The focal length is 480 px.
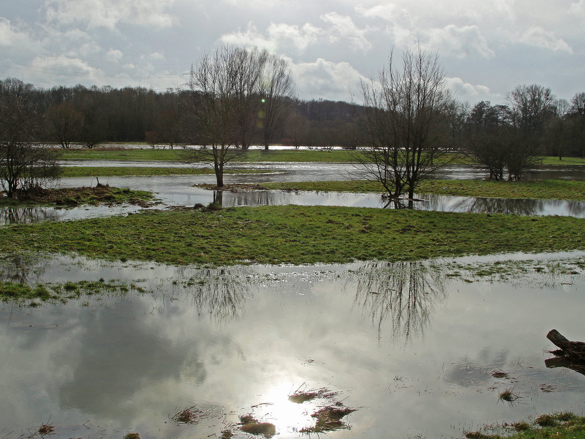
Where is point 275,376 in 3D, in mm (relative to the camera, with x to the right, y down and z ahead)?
(-237, 2209, 6725)

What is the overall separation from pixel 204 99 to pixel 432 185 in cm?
1742

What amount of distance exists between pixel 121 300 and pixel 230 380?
12.1 ft

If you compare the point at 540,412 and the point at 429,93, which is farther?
the point at 429,93

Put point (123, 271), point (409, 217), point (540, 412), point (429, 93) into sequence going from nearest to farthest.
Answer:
point (540, 412) → point (123, 271) → point (409, 217) → point (429, 93)

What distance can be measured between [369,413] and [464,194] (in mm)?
27111

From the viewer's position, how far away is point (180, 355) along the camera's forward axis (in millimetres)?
7168

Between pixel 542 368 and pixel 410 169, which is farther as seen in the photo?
pixel 410 169

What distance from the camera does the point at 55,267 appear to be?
1102cm

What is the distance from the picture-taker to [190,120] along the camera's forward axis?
31.5m

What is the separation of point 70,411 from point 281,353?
3.11 meters

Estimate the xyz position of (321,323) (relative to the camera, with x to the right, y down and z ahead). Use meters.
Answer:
(0.53, 1.89, 8.71)

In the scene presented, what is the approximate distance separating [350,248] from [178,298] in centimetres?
629

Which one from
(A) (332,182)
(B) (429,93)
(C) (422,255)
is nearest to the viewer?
(C) (422,255)

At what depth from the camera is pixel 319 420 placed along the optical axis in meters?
5.71

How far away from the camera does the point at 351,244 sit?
48.4ft

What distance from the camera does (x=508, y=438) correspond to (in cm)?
526

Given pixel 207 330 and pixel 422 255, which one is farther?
pixel 422 255

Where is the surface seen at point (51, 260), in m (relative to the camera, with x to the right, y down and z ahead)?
(-6.04, 1.01, 11.58)

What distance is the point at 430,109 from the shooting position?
2541 cm

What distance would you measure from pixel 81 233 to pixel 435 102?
1926cm

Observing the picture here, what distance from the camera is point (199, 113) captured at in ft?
99.0

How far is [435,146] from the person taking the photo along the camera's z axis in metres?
26.0
